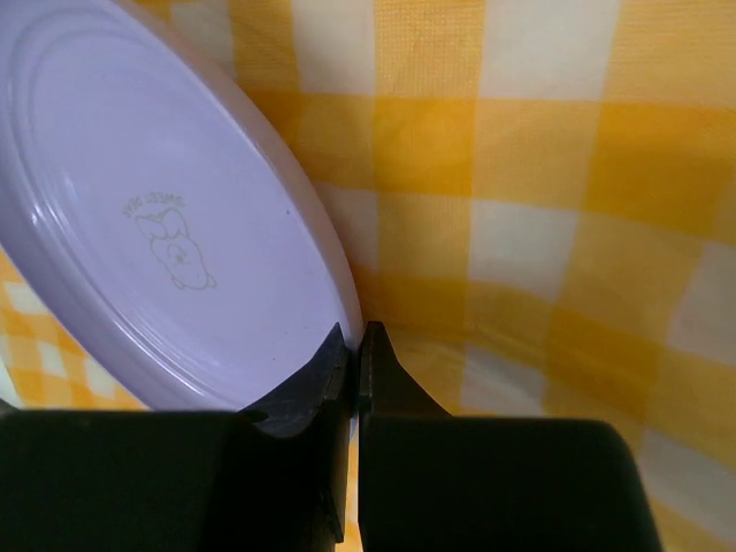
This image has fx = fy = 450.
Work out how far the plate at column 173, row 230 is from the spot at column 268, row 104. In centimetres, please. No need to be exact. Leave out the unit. 6
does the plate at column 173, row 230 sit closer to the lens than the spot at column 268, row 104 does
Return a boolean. false
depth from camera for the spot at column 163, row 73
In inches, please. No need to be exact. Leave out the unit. 5
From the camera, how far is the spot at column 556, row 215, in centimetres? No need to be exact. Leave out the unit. 11
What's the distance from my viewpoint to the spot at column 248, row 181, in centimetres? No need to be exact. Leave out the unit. 13
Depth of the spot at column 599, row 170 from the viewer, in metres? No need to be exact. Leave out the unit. 0.10
